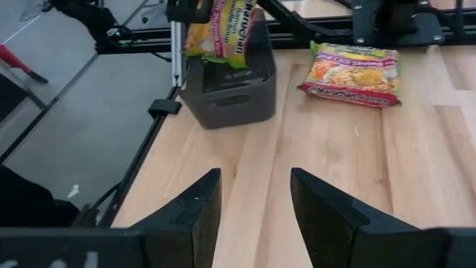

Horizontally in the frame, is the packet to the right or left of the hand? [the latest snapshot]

right

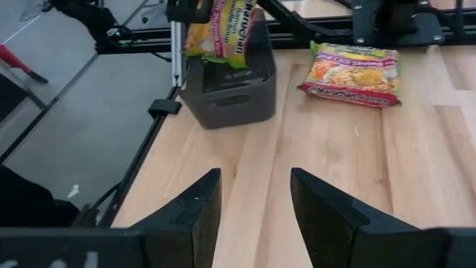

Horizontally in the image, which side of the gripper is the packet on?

right

